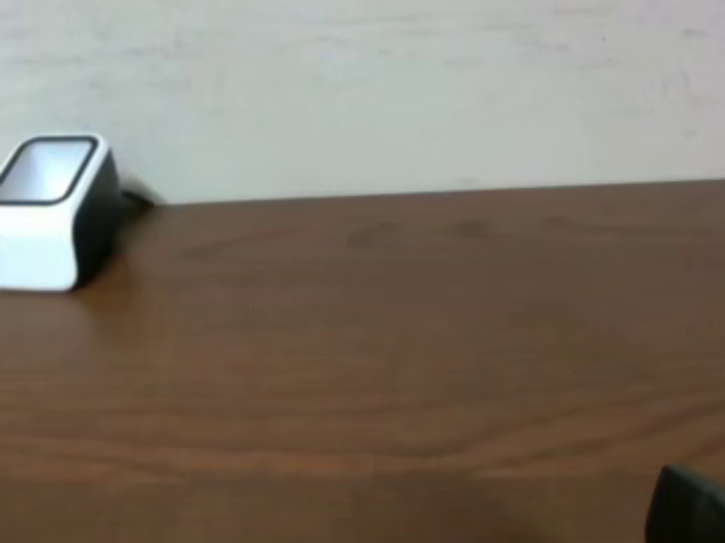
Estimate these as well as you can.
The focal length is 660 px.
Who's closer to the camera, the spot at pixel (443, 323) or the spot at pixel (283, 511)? spot at pixel (283, 511)
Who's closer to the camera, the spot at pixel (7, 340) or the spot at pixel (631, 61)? spot at pixel (7, 340)
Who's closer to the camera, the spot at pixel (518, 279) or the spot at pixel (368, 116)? spot at pixel (518, 279)
